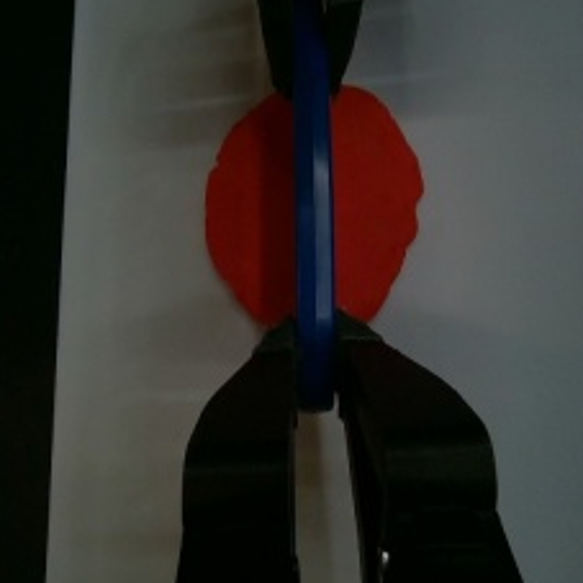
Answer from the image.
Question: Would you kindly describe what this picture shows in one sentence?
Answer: Black gripper jaws hold a narrow blue object above a flat, roundish red shape on a pale surface, with a dark area along the left edge.

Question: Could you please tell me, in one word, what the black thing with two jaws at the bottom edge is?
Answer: Gripper

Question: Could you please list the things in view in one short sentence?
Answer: There are black gripper jaws, a narrow blue object, a flat red roundish piece and a pale surface.

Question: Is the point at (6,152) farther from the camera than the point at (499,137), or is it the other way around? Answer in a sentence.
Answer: The point at (6,152) is farther.

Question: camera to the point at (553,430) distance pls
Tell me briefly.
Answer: 0.175 m from the camera.

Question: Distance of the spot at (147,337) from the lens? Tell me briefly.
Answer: Close to 0.204 m.

